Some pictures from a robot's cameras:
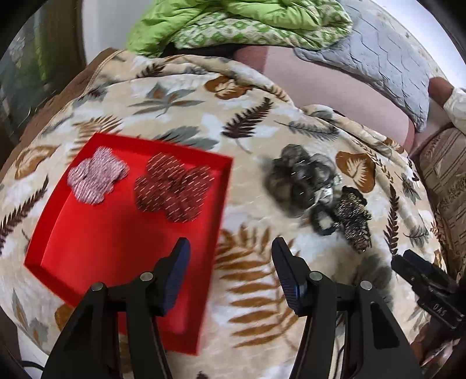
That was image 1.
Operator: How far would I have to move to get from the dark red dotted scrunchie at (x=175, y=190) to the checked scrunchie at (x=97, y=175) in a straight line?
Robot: 0.114 m.
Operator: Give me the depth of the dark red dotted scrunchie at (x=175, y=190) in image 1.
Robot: 0.198 m.
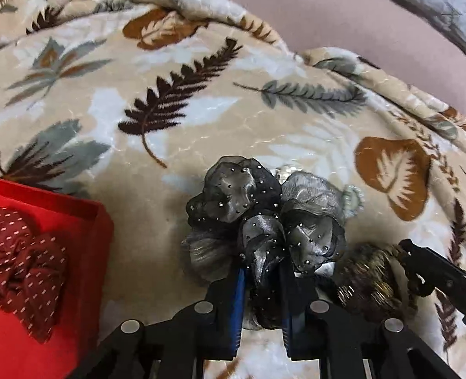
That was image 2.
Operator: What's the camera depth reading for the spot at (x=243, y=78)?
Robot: 0.270 m.
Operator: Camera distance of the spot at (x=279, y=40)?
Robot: 0.346 m.
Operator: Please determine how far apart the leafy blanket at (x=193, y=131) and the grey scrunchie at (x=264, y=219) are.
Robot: 0.132 m.
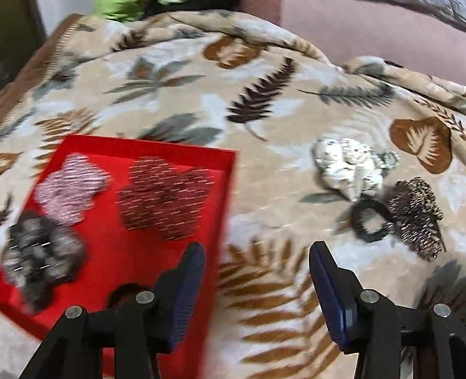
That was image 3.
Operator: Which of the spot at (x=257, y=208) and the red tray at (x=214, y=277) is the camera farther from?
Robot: The spot at (x=257, y=208).
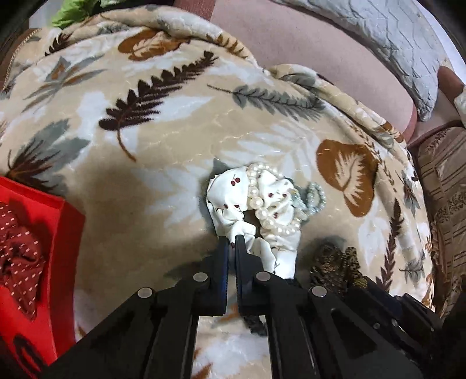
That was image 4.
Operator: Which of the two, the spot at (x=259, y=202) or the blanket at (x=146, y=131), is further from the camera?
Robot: The blanket at (x=146, y=131).
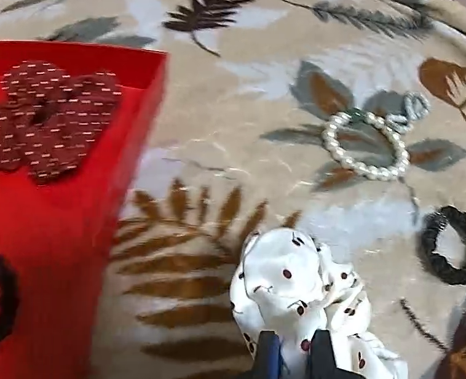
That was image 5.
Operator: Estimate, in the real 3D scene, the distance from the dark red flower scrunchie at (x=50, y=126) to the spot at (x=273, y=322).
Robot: 0.166 m.
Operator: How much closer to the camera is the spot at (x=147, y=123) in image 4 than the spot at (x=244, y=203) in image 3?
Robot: 0.115 m.
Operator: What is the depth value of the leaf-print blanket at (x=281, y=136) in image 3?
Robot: 0.323 m.
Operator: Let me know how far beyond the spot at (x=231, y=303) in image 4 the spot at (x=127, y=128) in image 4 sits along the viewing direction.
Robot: 0.030 m.
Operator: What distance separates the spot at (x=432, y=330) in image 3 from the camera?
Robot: 0.048 m.
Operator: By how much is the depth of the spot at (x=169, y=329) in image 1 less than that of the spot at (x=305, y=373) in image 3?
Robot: 0.028 m.
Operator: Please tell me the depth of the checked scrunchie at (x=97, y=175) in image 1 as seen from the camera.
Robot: 0.187 m.
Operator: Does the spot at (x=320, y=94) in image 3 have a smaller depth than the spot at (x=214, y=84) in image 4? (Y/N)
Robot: N.
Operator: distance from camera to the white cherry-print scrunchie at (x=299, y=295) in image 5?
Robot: 0.110 m.
